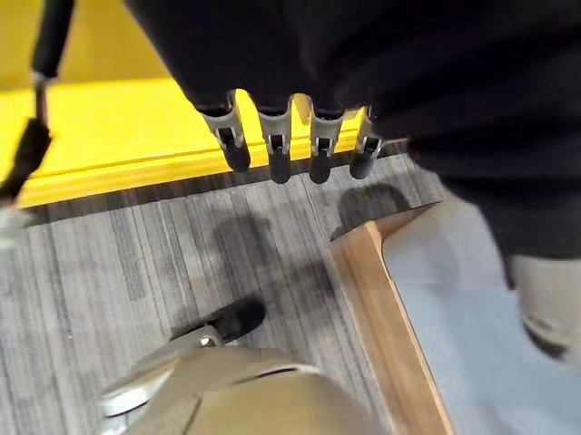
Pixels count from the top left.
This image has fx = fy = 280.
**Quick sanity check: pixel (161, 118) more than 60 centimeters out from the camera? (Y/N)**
N

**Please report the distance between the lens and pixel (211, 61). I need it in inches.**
It's 2.8 inches away.

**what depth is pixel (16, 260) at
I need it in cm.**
Approximately 55.5 centimeters.

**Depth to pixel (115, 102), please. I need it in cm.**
Depth: 43.2 centimeters.

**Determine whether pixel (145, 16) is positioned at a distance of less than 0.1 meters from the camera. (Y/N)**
Y

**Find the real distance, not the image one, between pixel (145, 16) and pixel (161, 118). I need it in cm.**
Just about 44.1 centimeters.

